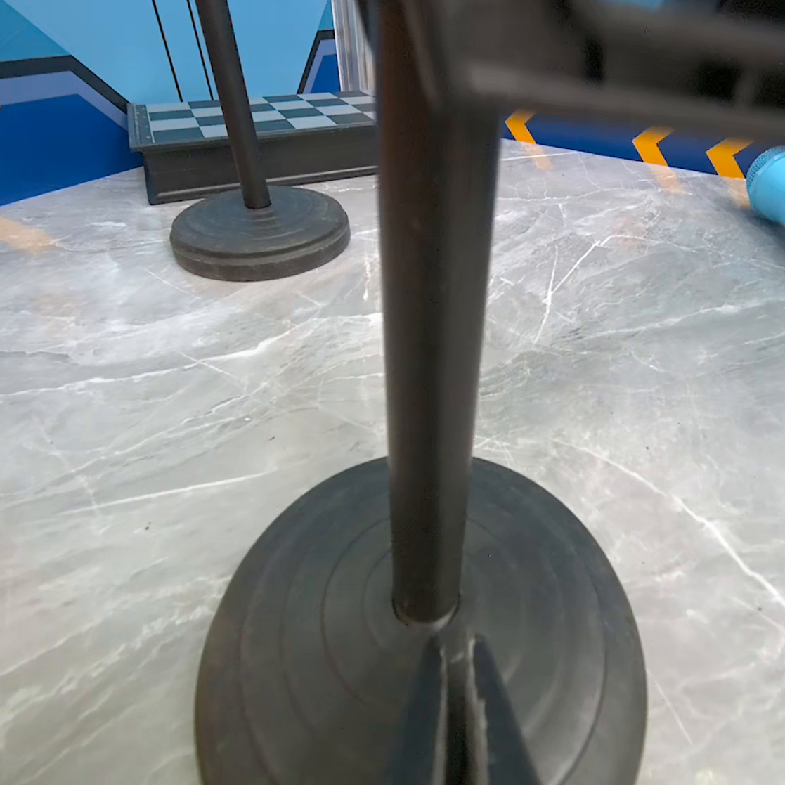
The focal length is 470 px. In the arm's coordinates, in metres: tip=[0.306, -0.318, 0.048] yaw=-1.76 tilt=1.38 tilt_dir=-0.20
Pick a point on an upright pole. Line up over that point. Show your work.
Upright pole: pixel (434, 329)
Spot straight below the gripper: (454, 733)
Error right in the picture ≈ -0.006 m
Error up in the picture ≈ 0.014 m
Picture right, in the arm's axes = (cos(yaw), sin(yaw)) = (cos(-1.76), sin(-1.76)) = (-0.188, -0.982)
Picture up, in the arm's axes = (-sin(yaw), cos(yaw)) = (0.982, -0.188)
Move = error right × picture right + error up × picture up = -0.006 × (-0.188, -0.982) + 0.014 × (0.982, -0.188) = (0.015, 0.003) m
Goal = tip + move = (0.306, -0.318) + (0.015, 0.003) = (0.321, -0.315) m
Length of the move = √(0.015² + 0.003²) = 0.015 m
Already lined up (within 0.02 m)? 0.015 < 0.02, so yes
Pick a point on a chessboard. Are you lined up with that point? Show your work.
Chessboard: pixel (303, 121)
Spot straight below the gripper: (454, 733)
Error right in the picture ≈ -0.135 m
Error up in the picture ≈ 0.418 m
Picture right, in the arm's axes = (cos(yaw), sin(yaw)) = (cos(-1.76), sin(-1.76)) = (-0.188, -0.982)
Picture up, in the arm's axes = (-sin(yaw), cos(yaw)) = (0.982, -0.188)
Move = error right × picture right + error up × picture up = -0.135 × (-0.188, -0.982) + 0.418 × (0.982, -0.188) = (0.436, 0.054) m
Goal = tip + move = (0.306, -0.318) + (0.436, 0.054) = (0.742, -0.264) m
Length of the move = √(0.436² + 0.054²) = 0.439 m
Lined up (within 0.02 m)? 0.439 ≥ 0.02, so no
